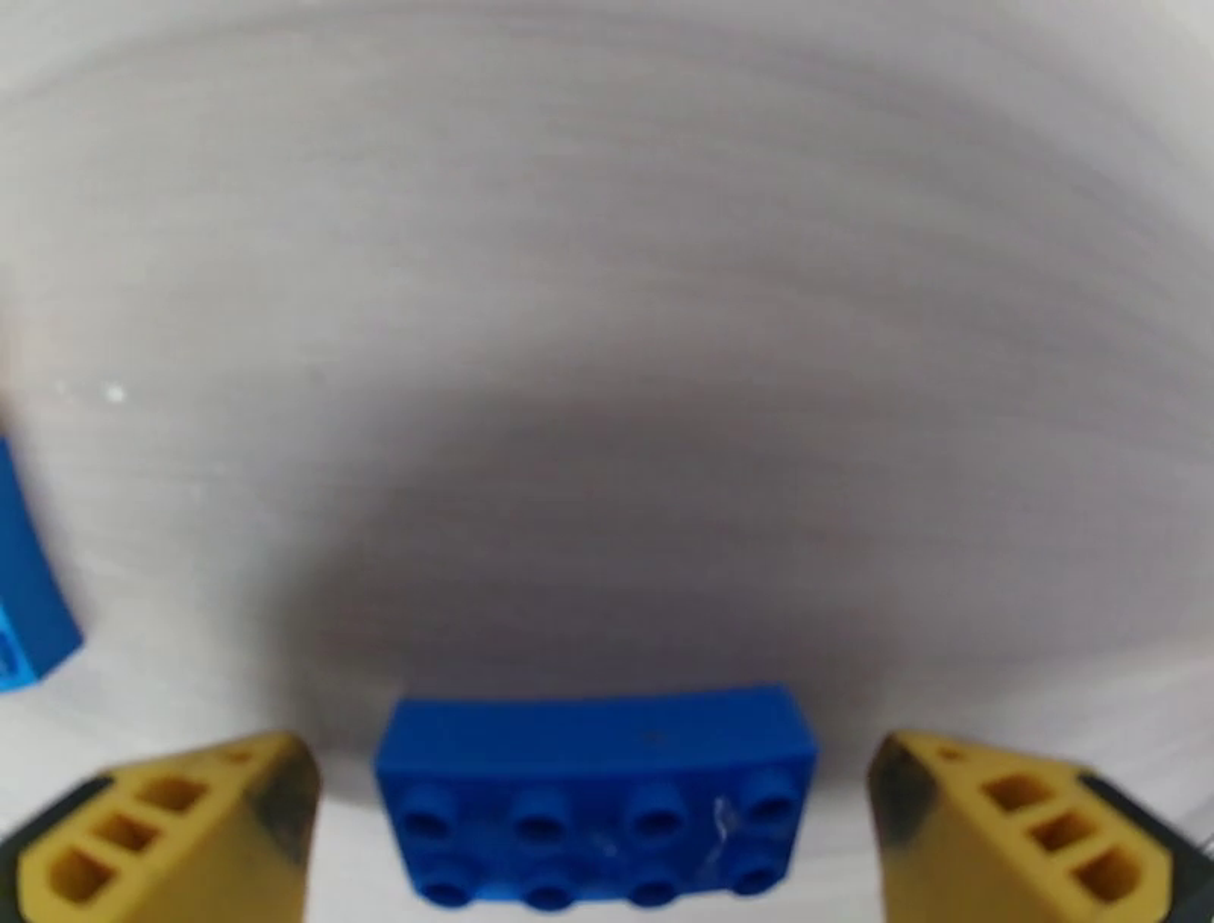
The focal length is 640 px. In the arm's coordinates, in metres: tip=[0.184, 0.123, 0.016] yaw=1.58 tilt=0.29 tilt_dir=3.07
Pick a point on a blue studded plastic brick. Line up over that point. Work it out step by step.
Blue studded plastic brick: at (545, 805)
Where the gripper would land: (615, 782)
Error right in the picture ≈ -0.010 m
Error up in the picture ≈ 0.008 m, ignoring height (the point only appears below the landing spot because of the viewpoint)
Picture right, in the arm's axes = (cos(yaw), sin(yaw)) = (cos(1.58), sin(1.58)) = (-0.009, 1.000)
Picture up, in the arm's axes = (-sin(yaw), cos(yaw)) = (-1.000, -0.009)
Move = error right × picture right + error up × picture up = -0.010 × (-0.009, 1.000) + 0.008 × (-1.000, -0.009) = (-0.008, -0.010) m
Target = tip + move = (0.184, 0.123) + (-0.008, -0.010) = (0.176, 0.113) m
Length of the move = √((-0.008)² + (-0.010)²) = 0.013 m
Already lined up (within 0.02 m)? 0.013 < 0.02, so yes
